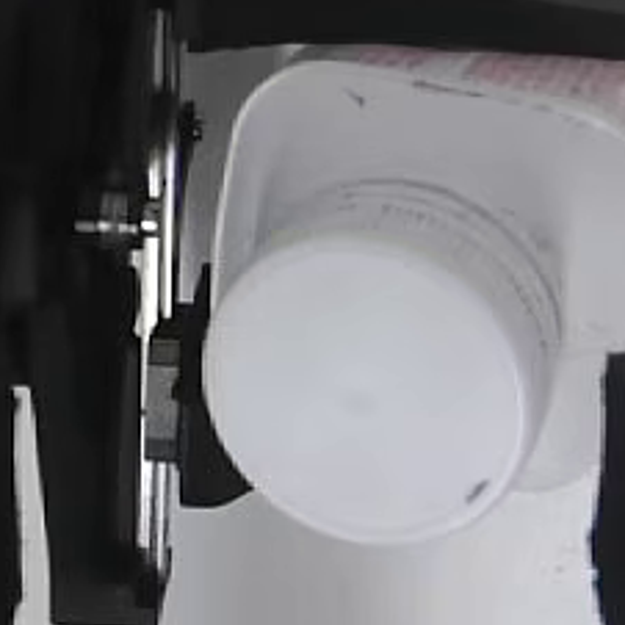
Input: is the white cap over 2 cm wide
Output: yep
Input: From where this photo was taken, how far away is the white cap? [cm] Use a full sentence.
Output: The white cap sits 15.2 cm from the camera.
